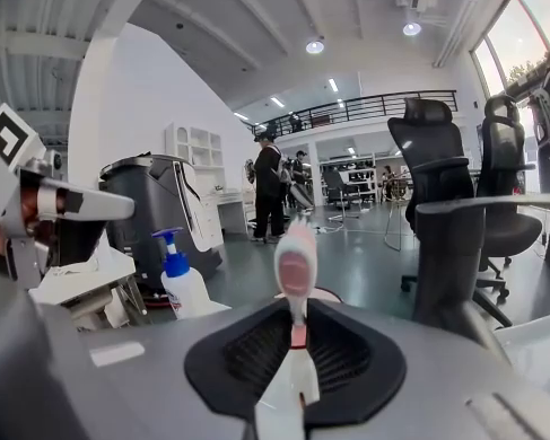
1. Please verify whether the lens is less than 1000 cm from point (320,67). (yes/no)
Yes
2. Point (317,88) is how far from point (200,243)? Answer in a sentence.
That's roughly 710 cm.
3. Give me the depth of point (200,243). Answer in a sentence.
The camera is 138 cm from point (200,243).
